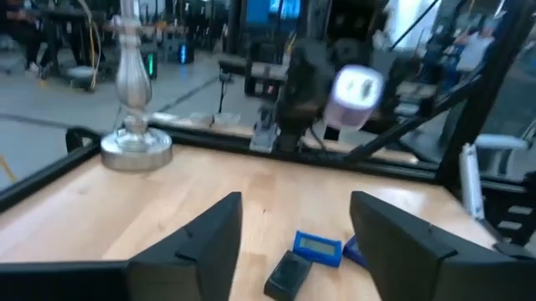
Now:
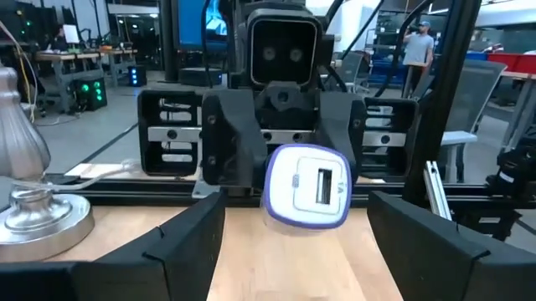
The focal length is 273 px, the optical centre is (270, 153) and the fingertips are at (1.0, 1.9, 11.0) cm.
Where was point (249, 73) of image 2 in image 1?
[323, 33]
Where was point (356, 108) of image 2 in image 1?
[397, 64]
